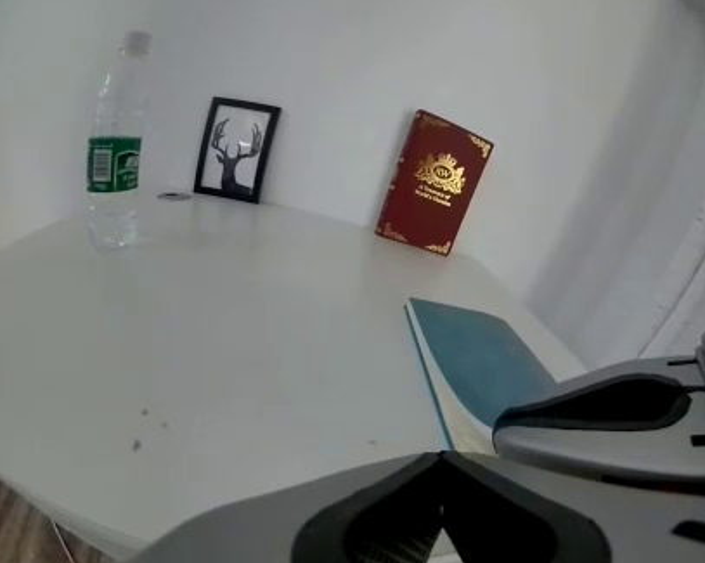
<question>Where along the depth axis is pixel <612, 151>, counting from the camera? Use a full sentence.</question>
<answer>Looking through the camera, pixel <612, 151> is about 46 cm away.</answer>
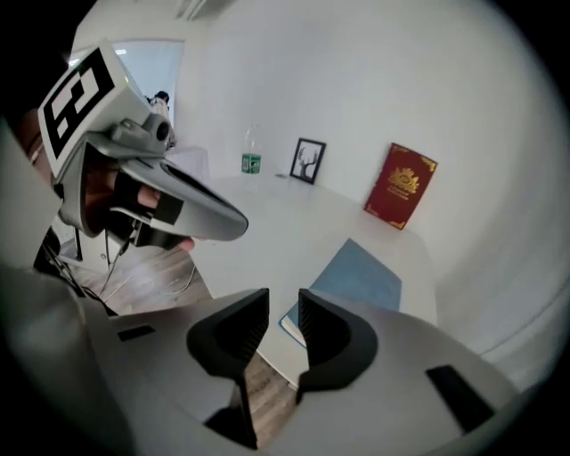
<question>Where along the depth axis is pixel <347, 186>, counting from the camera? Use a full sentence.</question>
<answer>Looking through the camera, pixel <347, 186> is about 55 cm away.</answer>
